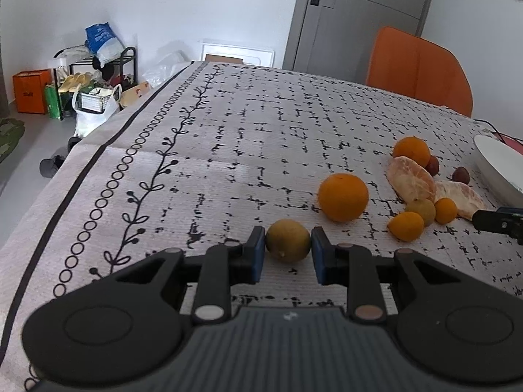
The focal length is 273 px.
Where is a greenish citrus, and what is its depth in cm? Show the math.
Pixel: (288, 241)
Opposite edges: (268, 227), (307, 254)
Apparent span = √((307 − 268)² + (254 − 227)²) = 47 px
Actual span ≈ 2.6 cm
Depth = focal length × actual span ÷ apparent span = 273 × 2.6 ÷ 47 = 15.1 cm
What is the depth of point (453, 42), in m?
1.263
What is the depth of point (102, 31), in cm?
128.3
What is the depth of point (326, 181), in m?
0.203
